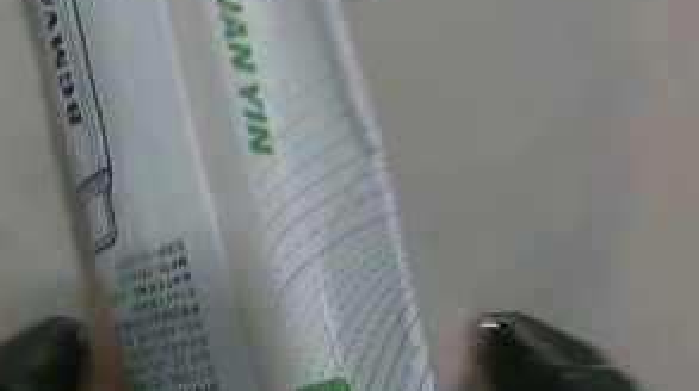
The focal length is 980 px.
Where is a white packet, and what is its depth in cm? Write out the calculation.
Location: (218, 134)
Endpoints: (83, 221), (380, 152)
Apparent size = sqrt((380 - 83)^2 + (221 - 152)^2) = 305 px
Actual size: about 3.1 cm
Depth = focal length * actual size / apparent size = 980 * 3.1 / 305 = 10.0 cm
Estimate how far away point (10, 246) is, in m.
0.110
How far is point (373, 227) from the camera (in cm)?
9.8
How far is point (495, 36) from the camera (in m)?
0.105
